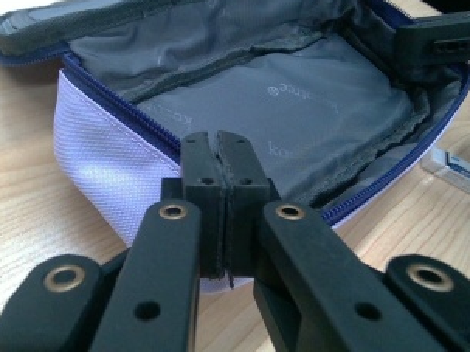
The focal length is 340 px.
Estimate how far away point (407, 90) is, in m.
0.230
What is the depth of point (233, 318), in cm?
15.0
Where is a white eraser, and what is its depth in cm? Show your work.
Pixel: (447, 166)
Edges: (451, 184), (464, 160)
Span in pixels = sqrt((464 - 451)**2 + (184 - 160)**2) = 27 px
True span ~ 1.9 cm
Distance from the camera = focal length * true span / span in pixels = 340 * 1.9 / 27 = 23.9 cm
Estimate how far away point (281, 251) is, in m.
0.066
